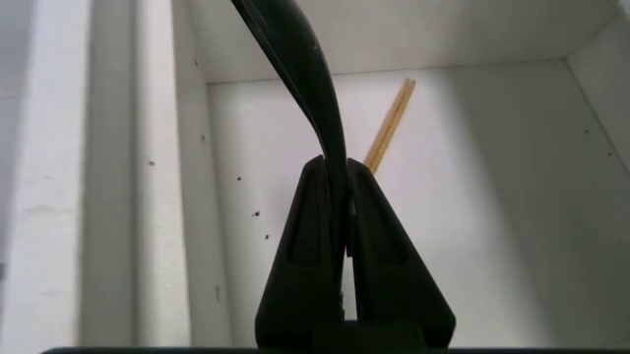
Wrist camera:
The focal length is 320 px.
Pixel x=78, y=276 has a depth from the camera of 96 mm.
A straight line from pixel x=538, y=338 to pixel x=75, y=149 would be 326 mm long.
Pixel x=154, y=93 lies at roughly 152 mm from the camera.
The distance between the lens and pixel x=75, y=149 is 109 mm.
